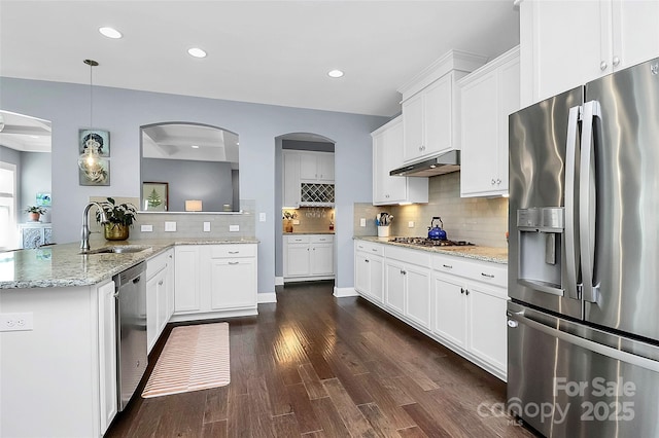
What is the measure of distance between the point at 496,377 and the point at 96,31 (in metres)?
4.13

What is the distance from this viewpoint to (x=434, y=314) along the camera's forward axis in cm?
286

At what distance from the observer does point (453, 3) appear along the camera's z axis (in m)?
2.28

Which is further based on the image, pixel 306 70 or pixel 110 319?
pixel 306 70

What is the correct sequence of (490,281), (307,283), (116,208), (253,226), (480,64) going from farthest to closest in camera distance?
(307,283) > (253,226) > (116,208) > (480,64) > (490,281)

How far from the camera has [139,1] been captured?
2275 mm

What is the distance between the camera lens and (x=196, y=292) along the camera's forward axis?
11.5 ft

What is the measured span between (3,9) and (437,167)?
147 inches

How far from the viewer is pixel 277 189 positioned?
5.45 m

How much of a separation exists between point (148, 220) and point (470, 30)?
3922mm

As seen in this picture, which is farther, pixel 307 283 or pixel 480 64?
pixel 307 283

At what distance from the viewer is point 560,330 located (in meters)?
1.54

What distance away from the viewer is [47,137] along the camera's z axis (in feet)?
19.6

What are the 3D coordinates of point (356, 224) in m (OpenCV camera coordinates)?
(0.41, 0.08, 4.76)

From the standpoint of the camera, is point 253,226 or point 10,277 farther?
point 253,226

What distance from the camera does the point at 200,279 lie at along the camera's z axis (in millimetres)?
3521

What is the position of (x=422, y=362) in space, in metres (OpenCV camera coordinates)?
(0.74, 1.14, 2.54)

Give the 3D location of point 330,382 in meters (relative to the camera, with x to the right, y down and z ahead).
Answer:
(0.00, 1.14, 2.23)

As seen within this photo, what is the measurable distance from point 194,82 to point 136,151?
111cm

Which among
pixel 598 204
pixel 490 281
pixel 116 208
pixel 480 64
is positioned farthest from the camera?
pixel 116 208

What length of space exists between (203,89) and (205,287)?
2330 millimetres

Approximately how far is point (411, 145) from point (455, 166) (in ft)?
2.05

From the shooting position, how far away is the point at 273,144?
4344 mm
